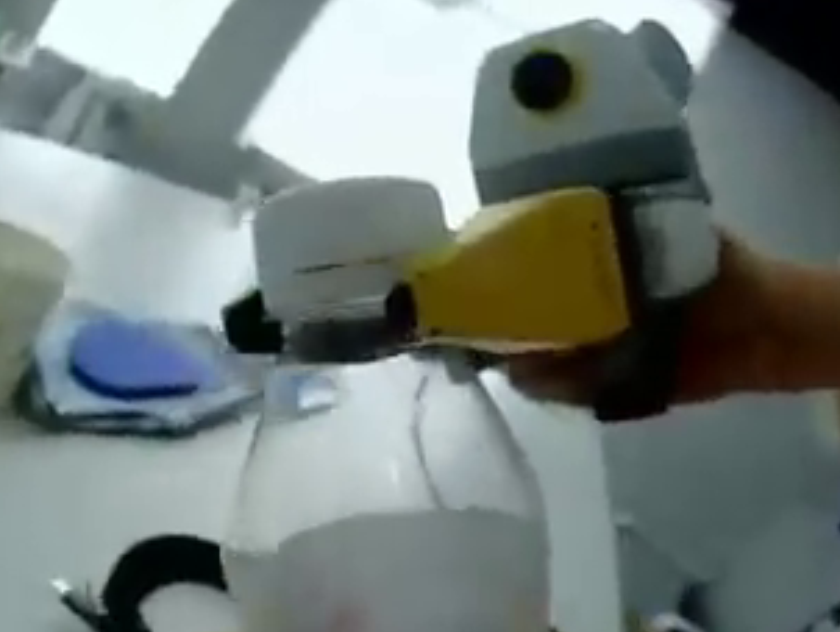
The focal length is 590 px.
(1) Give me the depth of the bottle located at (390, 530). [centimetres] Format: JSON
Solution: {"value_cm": 7.9}
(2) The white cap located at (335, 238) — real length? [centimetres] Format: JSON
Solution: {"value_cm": 2.9}
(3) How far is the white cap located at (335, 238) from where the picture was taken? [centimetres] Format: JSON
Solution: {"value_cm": 8.4}
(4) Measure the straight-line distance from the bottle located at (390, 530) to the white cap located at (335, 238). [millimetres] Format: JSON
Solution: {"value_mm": 42}
